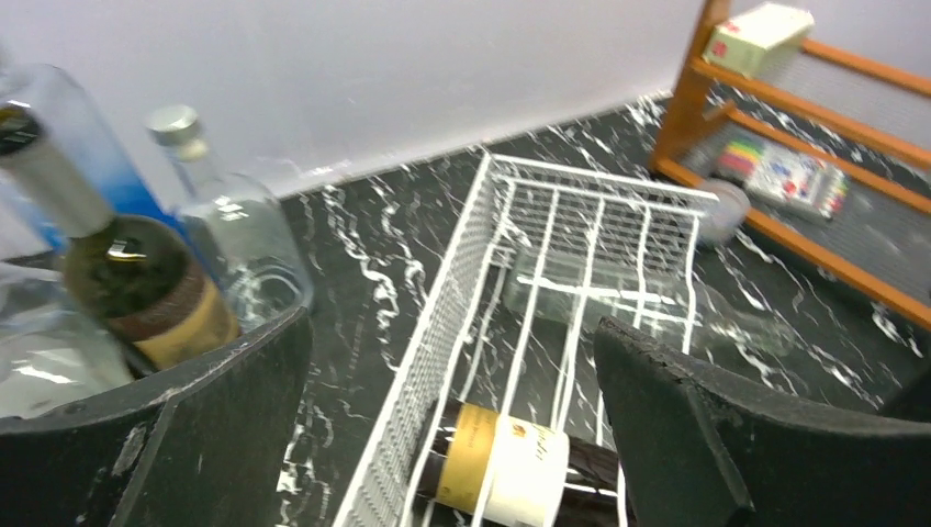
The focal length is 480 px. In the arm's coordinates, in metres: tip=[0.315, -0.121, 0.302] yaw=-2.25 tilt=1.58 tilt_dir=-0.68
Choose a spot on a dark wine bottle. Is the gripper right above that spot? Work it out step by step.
Dark wine bottle: at (553, 471)
Spot straight below the gripper: (455, 513)
Offset right in the image ≈ 0.067 m
Offset up in the image ≈ 0.019 m
Image right, in the arm's axes = (cos(yaw), sin(yaw)) = (cos(-2.25), sin(-2.25)) = (-0.628, -0.778)
Image up, in the arm's axes = (-sin(yaw), cos(yaw)) = (0.778, -0.628)
Move = offset right × image right + offset up × image up = 0.067 × (-0.628, -0.778) + 0.019 × (0.778, -0.628) = (-0.027, -0.064) m
New position = tip + move = (0.315, -0.121) + (-0.027, -0.064) = (0.288, -0.185) m
Distance to move = √((-0.027)² + (-0.064)²) = 0.069 m
Lined up (within 0.02 m)? 0.069 ≥ 0.02, so no
